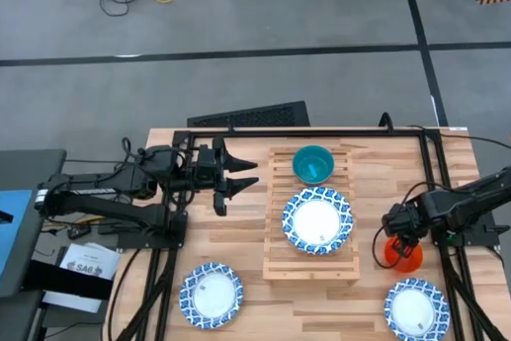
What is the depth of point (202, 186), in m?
0.692
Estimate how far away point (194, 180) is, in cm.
67.9
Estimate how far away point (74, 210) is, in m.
0.758
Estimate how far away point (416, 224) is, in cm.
77.2
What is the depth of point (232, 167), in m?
0.734
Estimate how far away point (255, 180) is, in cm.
71.0
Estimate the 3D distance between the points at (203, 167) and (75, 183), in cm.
29.6
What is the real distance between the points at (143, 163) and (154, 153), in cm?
2.8
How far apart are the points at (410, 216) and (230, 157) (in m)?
0.461
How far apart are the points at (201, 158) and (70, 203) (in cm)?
38.5
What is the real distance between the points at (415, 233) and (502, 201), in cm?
22.7
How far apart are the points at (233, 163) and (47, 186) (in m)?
0.441
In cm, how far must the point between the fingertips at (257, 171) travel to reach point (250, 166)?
2.2
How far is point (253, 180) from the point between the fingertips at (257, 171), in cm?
2.6
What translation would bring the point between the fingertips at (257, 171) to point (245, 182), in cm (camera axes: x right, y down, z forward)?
-2.3, 2.5, -2.1
